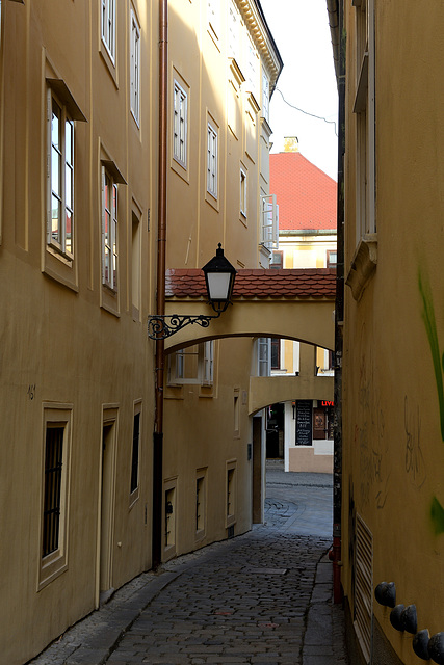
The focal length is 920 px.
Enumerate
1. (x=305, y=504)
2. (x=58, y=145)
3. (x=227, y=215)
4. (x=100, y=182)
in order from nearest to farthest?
1. (x=58, y=145)
2. (x=100, y=182)
3. (x=227, y=215)
4. (x=305, y=504)

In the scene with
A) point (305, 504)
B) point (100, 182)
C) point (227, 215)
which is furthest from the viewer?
point (305, 504)

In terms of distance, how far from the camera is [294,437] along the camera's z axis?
42656 mm

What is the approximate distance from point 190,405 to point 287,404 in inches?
1030

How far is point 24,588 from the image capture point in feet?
22.3

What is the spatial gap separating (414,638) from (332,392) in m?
20.0

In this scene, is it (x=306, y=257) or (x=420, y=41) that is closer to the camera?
(x=420, y=41)

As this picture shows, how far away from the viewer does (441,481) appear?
3.12 meters

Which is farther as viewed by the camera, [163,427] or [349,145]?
[163,427]

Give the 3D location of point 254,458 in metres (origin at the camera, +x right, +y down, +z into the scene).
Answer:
(0.92, 3.62, 26.36)

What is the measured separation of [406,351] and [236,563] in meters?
11.7

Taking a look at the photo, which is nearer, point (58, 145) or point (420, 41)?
point (420, 41)

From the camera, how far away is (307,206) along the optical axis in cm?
4400

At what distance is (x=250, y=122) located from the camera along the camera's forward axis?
24484 mm

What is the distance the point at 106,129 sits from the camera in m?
10.3

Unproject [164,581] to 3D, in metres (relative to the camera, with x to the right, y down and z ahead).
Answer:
(-0.78, 3.38, 12.51)

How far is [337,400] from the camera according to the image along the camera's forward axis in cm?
1118

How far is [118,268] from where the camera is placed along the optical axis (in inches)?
446

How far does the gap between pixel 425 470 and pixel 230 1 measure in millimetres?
19763

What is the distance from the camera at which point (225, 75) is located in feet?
68.0

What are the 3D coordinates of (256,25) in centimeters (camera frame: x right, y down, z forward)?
(91, -818, 2452)

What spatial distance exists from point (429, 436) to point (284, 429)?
1681 inches

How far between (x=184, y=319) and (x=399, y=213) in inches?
365
